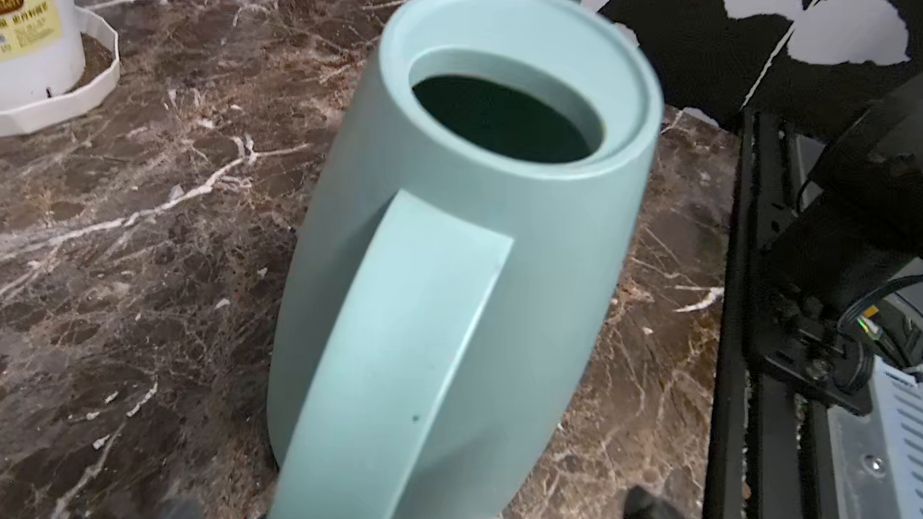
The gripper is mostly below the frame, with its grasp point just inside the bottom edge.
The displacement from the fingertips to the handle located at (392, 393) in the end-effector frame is 0.4 cm to the left, 2.1 cm up and 0.9 cm forward.
